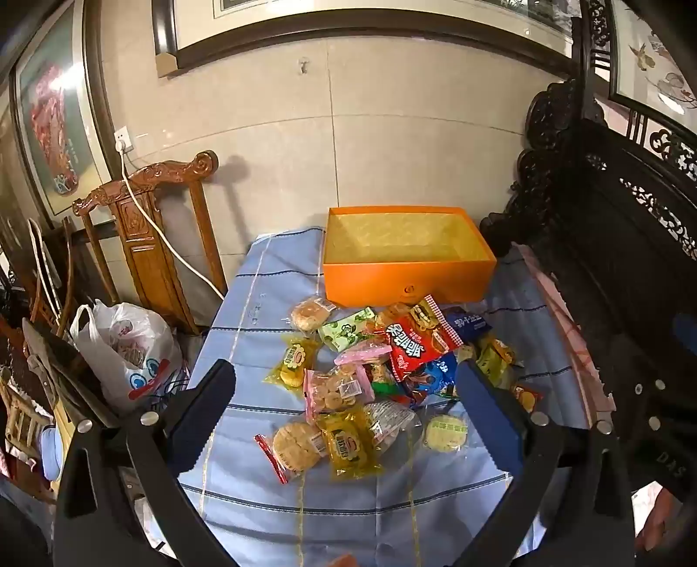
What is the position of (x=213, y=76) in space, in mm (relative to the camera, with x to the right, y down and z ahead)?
(-318, -511, 440)

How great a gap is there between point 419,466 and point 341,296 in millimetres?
338

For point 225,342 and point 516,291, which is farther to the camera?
point 516,291

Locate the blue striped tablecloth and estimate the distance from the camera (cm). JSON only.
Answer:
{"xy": [270, 502], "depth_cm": 28.1}

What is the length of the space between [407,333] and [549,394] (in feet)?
1.042

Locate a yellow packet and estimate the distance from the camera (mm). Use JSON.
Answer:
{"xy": [349, 445], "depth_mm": 311}

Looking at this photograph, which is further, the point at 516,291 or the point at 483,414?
the point at 516,291

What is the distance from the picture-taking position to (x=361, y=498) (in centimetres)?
28.5

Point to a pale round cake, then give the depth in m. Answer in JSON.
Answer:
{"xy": [447, 432], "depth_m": 0.320}

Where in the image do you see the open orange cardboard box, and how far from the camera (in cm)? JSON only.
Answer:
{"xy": [407, 279], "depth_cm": 48.8}

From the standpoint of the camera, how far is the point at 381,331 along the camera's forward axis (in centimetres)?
38.3

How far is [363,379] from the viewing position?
0.402m

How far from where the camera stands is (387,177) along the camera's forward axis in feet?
2.062

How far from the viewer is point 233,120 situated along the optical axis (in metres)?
0.529

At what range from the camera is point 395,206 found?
0.616 metres

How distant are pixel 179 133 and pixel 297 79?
357 millimetres

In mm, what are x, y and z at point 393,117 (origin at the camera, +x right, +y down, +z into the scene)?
(111, -390, 519)

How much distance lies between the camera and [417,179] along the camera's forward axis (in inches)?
24.62

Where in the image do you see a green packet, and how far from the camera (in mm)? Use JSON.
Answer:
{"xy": [344, 332], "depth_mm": 480}

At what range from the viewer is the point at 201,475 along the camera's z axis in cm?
30.0

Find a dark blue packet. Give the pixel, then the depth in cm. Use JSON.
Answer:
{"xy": [468, 325], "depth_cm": 42.6}

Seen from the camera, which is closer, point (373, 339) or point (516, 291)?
point (373, 339)

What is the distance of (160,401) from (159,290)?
346 millimetres
